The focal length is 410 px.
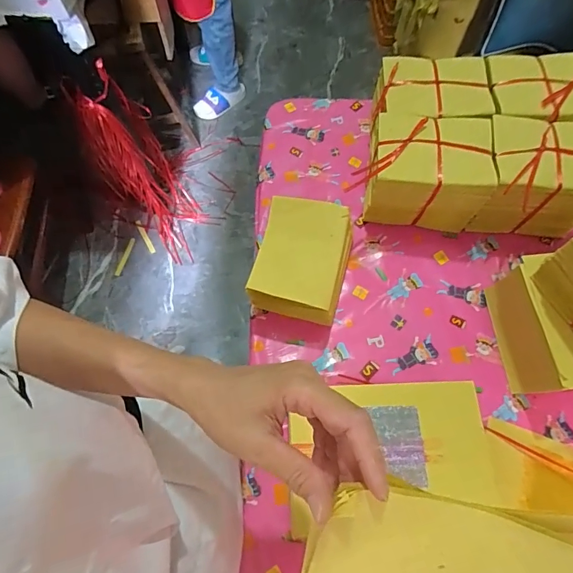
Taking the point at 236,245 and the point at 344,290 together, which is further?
the point at 236,245

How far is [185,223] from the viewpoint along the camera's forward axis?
4.957ft

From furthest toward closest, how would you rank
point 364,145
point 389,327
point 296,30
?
point 296,30 → point 364,145 → point 389,327

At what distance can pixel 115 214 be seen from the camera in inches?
58.77

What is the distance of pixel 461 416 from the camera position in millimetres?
476

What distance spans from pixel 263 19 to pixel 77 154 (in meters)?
1.047

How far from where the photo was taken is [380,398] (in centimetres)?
49.2

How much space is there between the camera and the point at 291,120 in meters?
0.759

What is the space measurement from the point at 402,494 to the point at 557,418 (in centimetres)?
45.2

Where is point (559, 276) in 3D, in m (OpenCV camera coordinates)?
(0.319, -0.012, 0.476)

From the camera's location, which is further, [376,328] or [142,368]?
[376,328]

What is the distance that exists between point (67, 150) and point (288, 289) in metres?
1.407

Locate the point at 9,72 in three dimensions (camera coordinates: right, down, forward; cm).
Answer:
(-76.2, -59.0, 111.8)

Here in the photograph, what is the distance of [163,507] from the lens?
0.996 ft

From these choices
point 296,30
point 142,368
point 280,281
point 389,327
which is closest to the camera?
point 142,368

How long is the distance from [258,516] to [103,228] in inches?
51.65

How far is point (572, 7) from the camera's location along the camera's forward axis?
103.5 centimetres

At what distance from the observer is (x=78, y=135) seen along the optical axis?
4.919 feet

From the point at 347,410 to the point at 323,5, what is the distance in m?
2.110

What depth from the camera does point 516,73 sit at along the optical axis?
0.613m

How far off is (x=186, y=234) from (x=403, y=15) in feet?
3.736

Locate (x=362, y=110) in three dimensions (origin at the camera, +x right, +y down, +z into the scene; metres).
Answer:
(0.141, -0.323, 0.746)

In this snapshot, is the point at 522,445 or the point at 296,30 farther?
the point at 296,30
